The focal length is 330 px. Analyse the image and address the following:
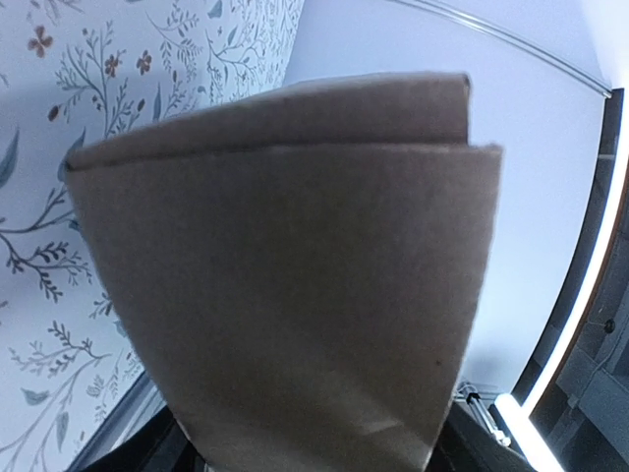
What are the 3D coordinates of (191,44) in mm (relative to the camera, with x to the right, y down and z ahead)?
(-100, -155, 238)

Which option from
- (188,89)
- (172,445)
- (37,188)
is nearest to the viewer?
(172,445)

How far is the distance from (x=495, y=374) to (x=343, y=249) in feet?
3.656

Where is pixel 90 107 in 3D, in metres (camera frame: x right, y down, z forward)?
(-0.120, -0.067, 0.147)

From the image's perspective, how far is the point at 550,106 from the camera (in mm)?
727

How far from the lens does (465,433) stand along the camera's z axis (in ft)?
0.215

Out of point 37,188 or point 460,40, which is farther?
point 460,40

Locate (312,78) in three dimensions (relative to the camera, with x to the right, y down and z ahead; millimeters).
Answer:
(2, -363, 741)

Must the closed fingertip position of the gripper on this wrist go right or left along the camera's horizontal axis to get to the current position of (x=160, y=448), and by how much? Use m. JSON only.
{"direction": "left", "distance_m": 0.037}

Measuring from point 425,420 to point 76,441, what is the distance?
0.251m

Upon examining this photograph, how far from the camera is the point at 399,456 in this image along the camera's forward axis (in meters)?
0.068

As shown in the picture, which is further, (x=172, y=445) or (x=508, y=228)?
(x=508, y=228)

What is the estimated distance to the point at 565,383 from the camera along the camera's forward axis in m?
1.842

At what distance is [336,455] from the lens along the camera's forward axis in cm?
6.9

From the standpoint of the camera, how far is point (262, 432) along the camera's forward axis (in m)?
0.066

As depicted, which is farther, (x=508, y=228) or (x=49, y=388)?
(x=508, y=228)

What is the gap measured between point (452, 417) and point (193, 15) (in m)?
0.297

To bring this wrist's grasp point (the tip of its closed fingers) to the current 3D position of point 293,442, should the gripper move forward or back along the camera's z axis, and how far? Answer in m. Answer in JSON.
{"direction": "back", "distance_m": 0.026}

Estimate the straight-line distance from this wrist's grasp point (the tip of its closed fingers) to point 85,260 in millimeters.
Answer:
166

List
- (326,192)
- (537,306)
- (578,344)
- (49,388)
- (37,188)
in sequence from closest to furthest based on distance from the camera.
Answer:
(326,192) < (37,188) < (49,388) < (537,306) < (578,344)

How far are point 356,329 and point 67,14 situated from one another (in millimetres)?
173

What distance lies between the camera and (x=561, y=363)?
6.065 ft

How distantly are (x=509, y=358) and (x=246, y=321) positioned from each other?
1105 millimetres

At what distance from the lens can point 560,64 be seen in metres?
0.683

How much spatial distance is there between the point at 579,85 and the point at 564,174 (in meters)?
0.284

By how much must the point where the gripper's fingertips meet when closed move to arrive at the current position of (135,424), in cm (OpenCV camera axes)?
(-18.6, 15.1, 18.7)

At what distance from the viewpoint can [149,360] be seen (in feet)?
0.201
